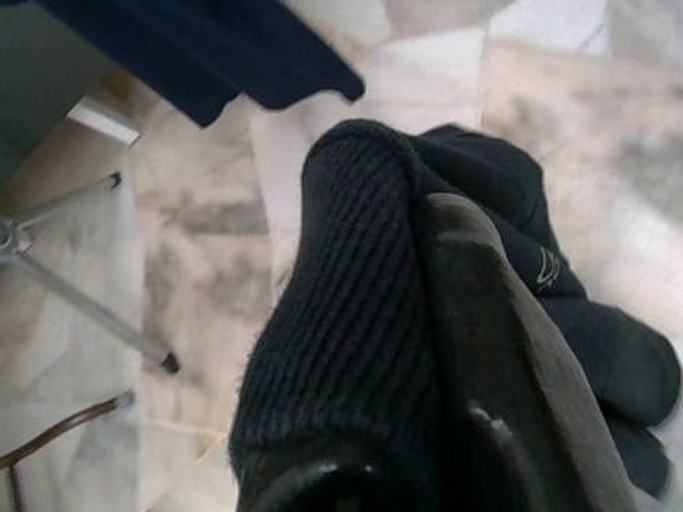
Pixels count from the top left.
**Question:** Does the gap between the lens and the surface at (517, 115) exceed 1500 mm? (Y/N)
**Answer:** N

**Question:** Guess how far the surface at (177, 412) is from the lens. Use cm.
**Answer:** 102.1 cm

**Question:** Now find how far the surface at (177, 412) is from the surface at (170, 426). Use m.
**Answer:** 0.029 m

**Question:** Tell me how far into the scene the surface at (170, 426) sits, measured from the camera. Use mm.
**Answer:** 1024 mm

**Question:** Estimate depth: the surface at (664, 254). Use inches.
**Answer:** 27.3 in

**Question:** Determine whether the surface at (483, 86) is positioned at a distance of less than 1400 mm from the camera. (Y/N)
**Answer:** Y

